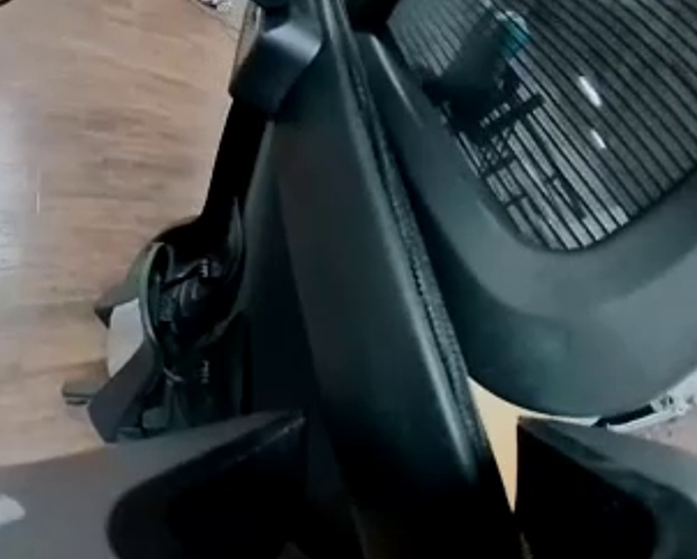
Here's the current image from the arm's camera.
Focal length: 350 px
What's the camera's distance to point column 181, row 135? (in cm) Format: JSON
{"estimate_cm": 137}
Report the depth value at point column 88, row 123. (in cm) Format: JSON
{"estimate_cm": 108}
In this image, is point column 183, row 195 over 300 cm away from the camera? Format: JSON
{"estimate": false}
closer to camera: point column 144, row 86 or point column 86, row 282? Format: JSON
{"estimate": "point column 86, row 282"}
Distance of point column 183, row 195 relative to point column 86, row 282? (in cm) Format: JSON
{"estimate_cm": 49}
Determine whether point column 118, row 197 is positioned at a distance of less than 200 cm from the camera. Format: JSON
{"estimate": true}
